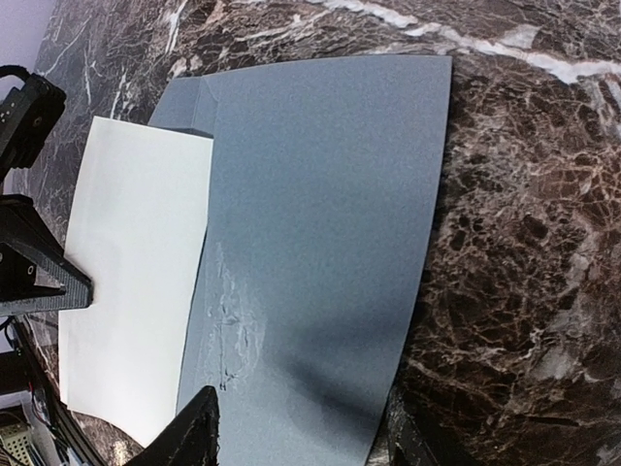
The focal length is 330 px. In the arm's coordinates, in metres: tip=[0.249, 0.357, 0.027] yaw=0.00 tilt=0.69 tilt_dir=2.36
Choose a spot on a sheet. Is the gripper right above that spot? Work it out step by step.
Sheet: at (139, 213)
Where the gripper would land: (323, 386)
Gap right in the image ~ -0.096 m
Gap up in the image ~ 0.064 m
Image right, in the arm's axes = (cos(yaw), sin(yaw)) = (cos(0.00), sin(0.00)) = (1.000, 0.000)
Image up, in the arm's axes = (-sin(yaw), cos(yaw)) = (0.000, 1.000)
Move = gap right * image right + gap up * image up = -0.096 * (1.000, 0.000) + 0.064 * (0.000, 1.000) = (-0.096, 0.064) m
New position = tip + move = (0.249, 0.357) + (-0.096, 0.064) = (0.153, 0.421) m
Length of the move = sqrt((-0.096)**2 + 0.064**2) = 0.115 m
Lined up (within 0.02 m)? 0.115 >= 0.02, so no
